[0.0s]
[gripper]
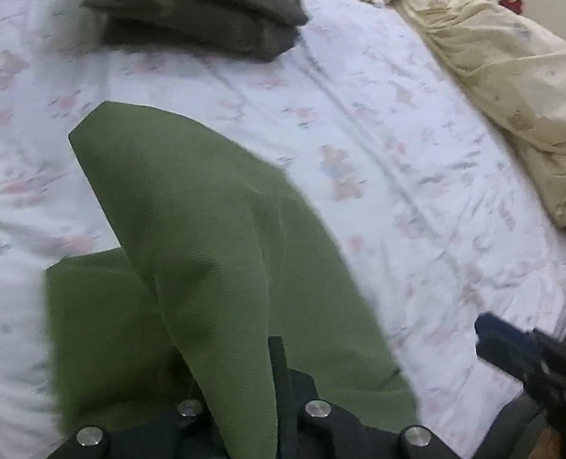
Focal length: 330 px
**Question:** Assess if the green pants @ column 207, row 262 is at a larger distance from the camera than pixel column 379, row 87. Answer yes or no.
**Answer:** no

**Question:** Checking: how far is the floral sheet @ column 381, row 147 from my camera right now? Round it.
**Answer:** 43 cm

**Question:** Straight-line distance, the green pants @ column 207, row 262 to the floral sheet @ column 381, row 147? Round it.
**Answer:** 40 cm

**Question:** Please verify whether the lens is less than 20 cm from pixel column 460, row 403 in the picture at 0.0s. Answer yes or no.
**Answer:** no

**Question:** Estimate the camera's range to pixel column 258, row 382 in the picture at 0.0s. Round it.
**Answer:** 8 cm

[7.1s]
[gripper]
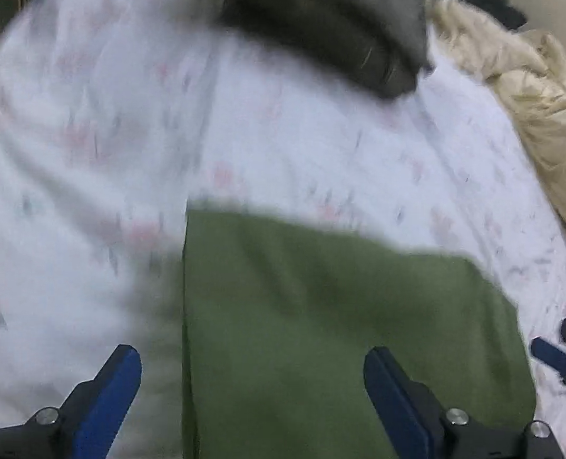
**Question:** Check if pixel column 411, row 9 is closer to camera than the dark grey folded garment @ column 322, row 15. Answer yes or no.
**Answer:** no

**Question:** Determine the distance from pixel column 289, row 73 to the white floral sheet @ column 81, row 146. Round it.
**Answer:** 22 cm

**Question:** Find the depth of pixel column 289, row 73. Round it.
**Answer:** 32 cm

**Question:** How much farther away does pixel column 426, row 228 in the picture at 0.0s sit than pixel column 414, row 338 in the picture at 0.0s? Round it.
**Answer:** 7 cm

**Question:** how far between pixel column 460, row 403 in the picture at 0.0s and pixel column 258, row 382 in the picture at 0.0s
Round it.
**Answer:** 38 cm

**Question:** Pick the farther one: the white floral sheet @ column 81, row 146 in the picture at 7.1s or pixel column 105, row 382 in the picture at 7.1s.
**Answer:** the white floral sheet @ column 81, row 146 in the picture at 7.1s

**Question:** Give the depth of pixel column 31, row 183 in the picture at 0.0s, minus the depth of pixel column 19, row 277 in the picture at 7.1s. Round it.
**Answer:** 10 cm

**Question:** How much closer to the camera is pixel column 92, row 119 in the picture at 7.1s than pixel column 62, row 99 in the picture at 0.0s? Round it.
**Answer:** 7 cm

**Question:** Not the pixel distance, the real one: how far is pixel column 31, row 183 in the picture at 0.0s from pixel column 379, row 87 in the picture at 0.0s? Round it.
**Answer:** 51 cm

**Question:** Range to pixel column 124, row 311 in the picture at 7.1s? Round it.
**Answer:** 16 cm

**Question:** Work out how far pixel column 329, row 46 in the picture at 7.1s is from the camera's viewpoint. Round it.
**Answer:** 32 cm

